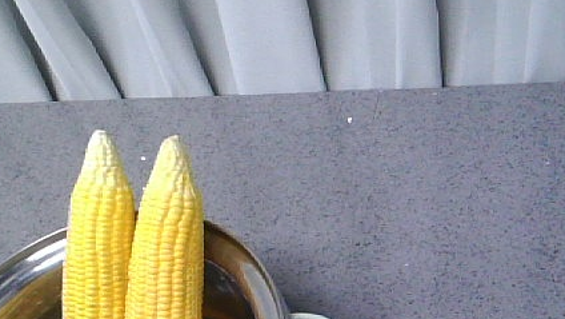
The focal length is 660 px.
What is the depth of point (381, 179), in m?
0.62
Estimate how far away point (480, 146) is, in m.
0.62
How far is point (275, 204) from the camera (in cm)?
62.6
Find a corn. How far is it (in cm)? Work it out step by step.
Position in the image: (167, 260)
Edges: (129, 278), (202, 283)
Span in pixels = √((202 − 129)² + (283 − 278)²) = 73 px
Actual span ≈ 4.4 cm
Distance from the camera = focal length × actual span / span in pixels = 660 × 4.4 / 73 = 39.8 cm
